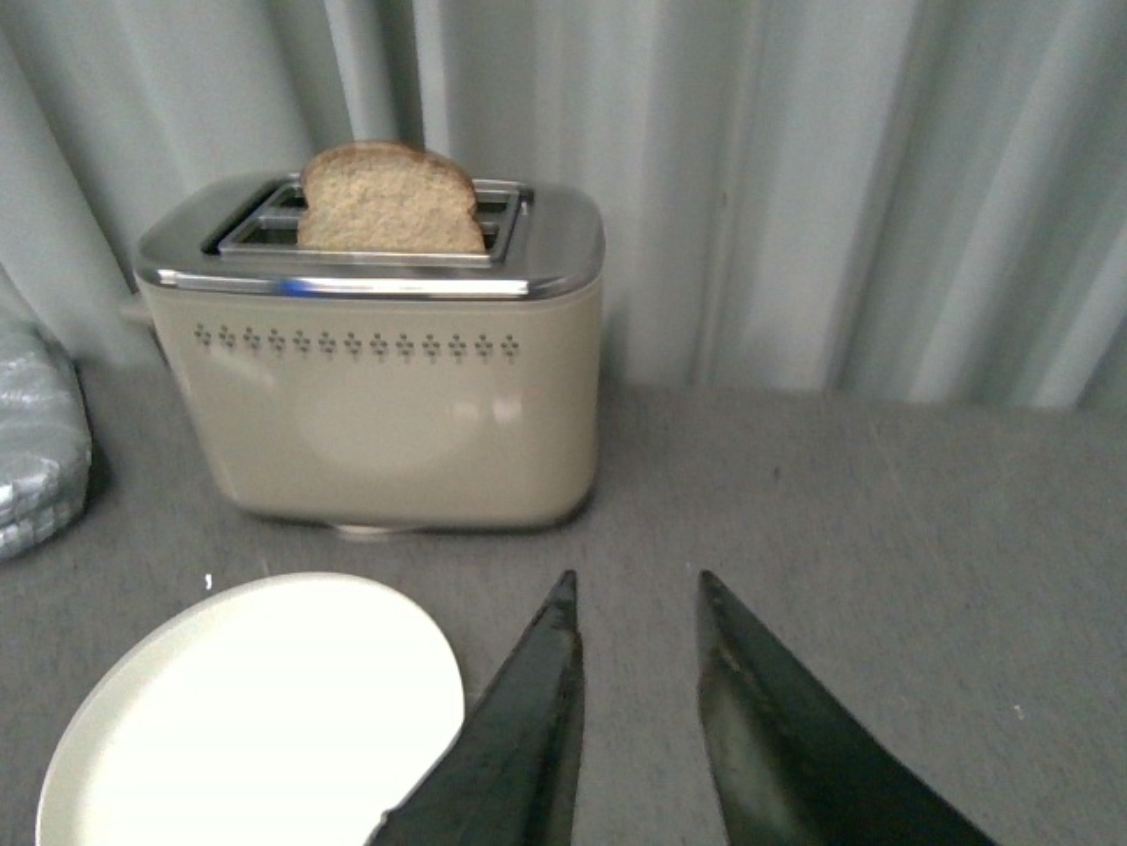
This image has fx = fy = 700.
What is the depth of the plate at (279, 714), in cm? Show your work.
Physical span ≈ 18.3 cm
Edges: (80, 709), (462, 709)
Span in pixels = 462 - 80 = 382 px
Distance = focal length × physical span / span in pixels = 700 × 18.3 / 382 = 33.5 cm
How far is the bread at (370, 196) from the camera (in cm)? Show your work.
Physical span ≈ 9.0 cm
Edges: (306, 195), (475, 198)
Span in pixels = √((475 - 306)² + (198 - 195)²) = 169 px
Distance = focal length × physical span / span in pixels = 700 × 9.0 / 169 = 37.3 cm
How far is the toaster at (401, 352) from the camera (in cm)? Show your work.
Physical span ≈ 24.0 cm
Edges: (160, 346), (597, 358)
Span in pixels = √((597 - 160)² + (358 - 346)²) = 437 px
Distance = focal length × physical span / span in pixels = 700 × 24.0 / 437 = 38.4 cm
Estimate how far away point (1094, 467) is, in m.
0.52
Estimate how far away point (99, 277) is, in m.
0.56
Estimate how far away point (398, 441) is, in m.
0.40
